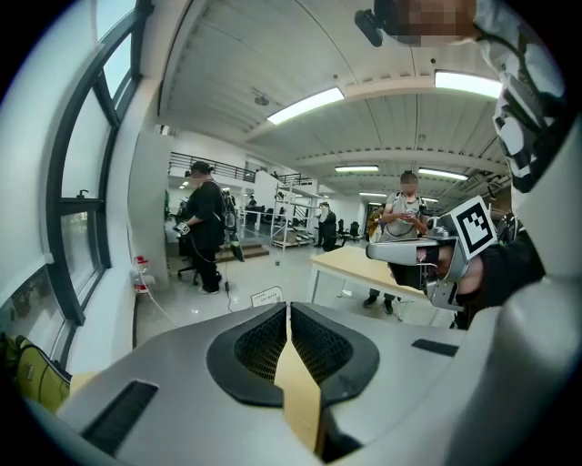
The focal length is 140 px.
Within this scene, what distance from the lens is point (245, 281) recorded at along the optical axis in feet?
6.334

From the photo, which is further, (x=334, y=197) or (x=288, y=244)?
(x=334, y=197)

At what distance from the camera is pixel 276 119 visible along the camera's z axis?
1.691 m

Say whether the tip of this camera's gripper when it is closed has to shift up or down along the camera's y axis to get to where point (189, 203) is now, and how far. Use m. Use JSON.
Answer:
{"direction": "up", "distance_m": 0.390}

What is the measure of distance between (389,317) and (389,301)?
247mm

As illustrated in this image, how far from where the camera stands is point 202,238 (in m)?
1.234

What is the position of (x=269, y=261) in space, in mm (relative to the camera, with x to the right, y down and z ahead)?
(-426, 523, 2875)

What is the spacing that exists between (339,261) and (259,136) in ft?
9.830

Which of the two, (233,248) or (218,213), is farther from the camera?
(233,248)

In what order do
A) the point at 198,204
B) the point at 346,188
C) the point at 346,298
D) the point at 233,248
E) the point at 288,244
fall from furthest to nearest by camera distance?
the point at 346,188
the point at 288,244
the point at 346,298
the point at 233,248
the point at 198,204

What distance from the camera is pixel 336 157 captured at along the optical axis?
3.264 metres

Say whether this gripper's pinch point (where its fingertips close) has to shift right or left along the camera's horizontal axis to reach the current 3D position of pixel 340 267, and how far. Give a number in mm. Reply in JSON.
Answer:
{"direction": "right", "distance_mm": 344}

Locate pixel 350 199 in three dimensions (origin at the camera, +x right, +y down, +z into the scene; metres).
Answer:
(2.367, -1.456, 4.988)

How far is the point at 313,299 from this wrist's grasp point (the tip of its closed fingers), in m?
1.075

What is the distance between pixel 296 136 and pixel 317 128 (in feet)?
1.799

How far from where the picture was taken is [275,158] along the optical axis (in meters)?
3.585

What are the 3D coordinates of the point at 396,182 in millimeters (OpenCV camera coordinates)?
(3779, -1947, 3982)

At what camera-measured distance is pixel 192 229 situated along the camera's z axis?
1.180 meters

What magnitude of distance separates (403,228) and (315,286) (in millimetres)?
1153

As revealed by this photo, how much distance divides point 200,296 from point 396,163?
16.031ft

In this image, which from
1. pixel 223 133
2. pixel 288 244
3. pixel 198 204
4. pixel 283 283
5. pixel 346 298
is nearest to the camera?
pixel 198 204

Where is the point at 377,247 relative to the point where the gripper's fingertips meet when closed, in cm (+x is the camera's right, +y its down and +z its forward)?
(12.4, -3.8, 7.5)

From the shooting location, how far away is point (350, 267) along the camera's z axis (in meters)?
0.921

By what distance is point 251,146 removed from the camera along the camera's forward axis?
2940mm

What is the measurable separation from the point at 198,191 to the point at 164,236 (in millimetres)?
712

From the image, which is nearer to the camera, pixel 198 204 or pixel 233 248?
pixel 198 204

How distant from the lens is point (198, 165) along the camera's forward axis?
118.2cm
